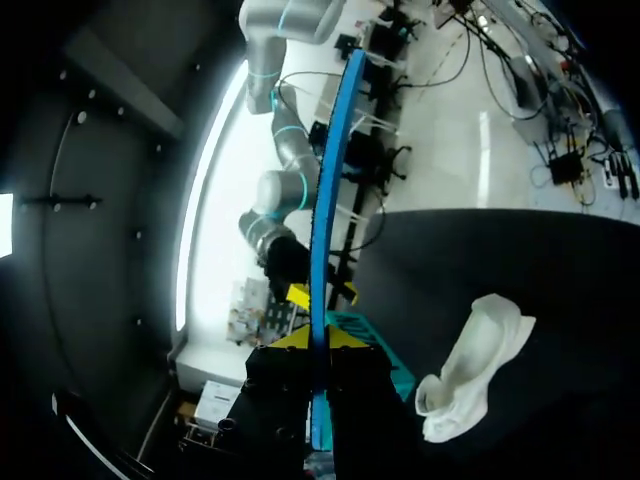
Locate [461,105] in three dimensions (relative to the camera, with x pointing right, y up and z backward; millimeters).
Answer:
(1214, 1202, -1210)

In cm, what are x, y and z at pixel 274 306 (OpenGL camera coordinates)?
(-63.4, -84.8, -279.8)

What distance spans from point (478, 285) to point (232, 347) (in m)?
3.863

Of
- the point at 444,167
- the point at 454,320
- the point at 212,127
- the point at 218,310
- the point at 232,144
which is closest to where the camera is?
the point at 454,320

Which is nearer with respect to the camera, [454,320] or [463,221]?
[454,320]

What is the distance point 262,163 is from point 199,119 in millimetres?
1279

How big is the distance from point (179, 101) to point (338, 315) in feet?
11.416

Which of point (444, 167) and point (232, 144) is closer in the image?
point (444, 167)

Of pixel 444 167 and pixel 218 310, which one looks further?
pixel 218 310

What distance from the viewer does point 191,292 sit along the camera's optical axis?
2985mm

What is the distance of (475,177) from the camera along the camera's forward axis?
109.8 cm

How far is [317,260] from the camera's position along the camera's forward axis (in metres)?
0.081

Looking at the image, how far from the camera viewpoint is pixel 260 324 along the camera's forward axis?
10.180ft

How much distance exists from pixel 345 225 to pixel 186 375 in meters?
3.722

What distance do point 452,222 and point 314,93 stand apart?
136.84 inches

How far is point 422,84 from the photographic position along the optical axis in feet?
5.977

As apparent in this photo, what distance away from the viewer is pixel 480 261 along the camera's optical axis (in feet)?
1.036

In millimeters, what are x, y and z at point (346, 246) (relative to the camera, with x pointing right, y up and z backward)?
(405, -19, -3255)

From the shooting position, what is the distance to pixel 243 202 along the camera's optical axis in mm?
2933

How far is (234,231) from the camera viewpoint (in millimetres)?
2955

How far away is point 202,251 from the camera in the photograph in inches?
114.89

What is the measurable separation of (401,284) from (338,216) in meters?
2.668

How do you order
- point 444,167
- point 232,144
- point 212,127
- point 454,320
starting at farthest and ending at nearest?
point 232,144 → point 212,127 → point 444,167 → point 454,320
